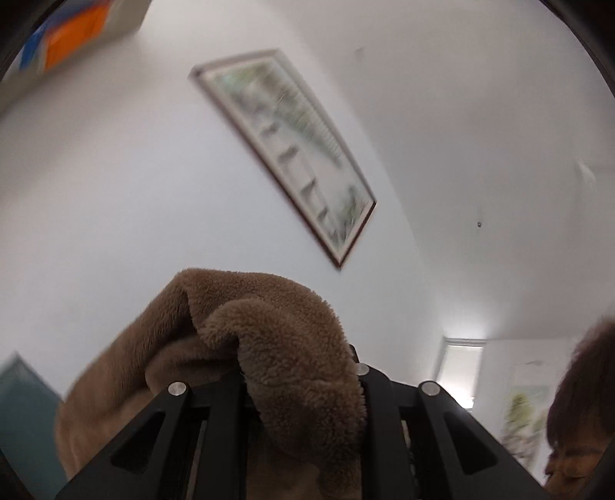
Query: Figure out whether the point at 273,262 or the point at 191,357 is nearer the camera.
1) the point at 191,357
2) the point at 273,262
Result: 1
Query: Depth check: is the brown fleece garment seen at 269,327 in front of the point at 439,178 from the camera's point of view?
1) No
2) Yes
Result: 2
Query: Looking at this photo, what's the depth of the point at 424,102?
1) 67.2 cm
2) 121.1 cm
Result: 2
Query: is the point at 341,396 nearer to camera compared to the point at 160,107
1) No
2) Yes
Result: 2
Query: Range to the point at 105,204?
1) 59.4 cm
2) 119.8 cm
3) 29.4 cm
Result: 1
Query: Measure the brown fleece garment seen at 269,327 to the point at 191,357, straight line.
1) 3.8 cm
2) 1.8 cm
Result: 1
